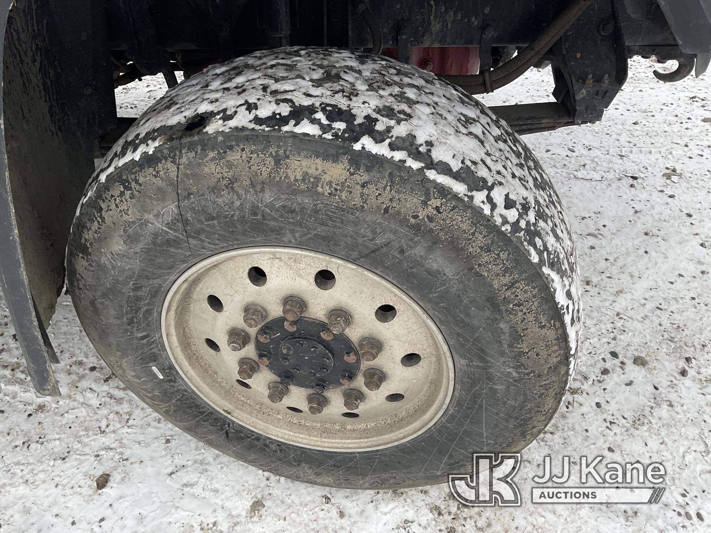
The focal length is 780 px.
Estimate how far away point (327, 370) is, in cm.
163.3
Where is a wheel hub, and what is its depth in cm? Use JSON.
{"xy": [307, 349], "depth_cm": 160.7}
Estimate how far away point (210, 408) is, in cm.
172.2
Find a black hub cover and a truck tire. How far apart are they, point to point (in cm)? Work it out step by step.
Black hub cover: pixel (308, 354), depth ≈ 161.5 cm
Truck tire: pixel (330, 271), depth ≈ 150.6 cm
Difference across the image ≈ 18.0 cm
Depth difference = 161.5 − 150.6 = 10.9 cm
Distance = √(difference across the image² + depth difference²) = √(18.0² + 10.9²) = 21.0 cm
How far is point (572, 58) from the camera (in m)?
1.917
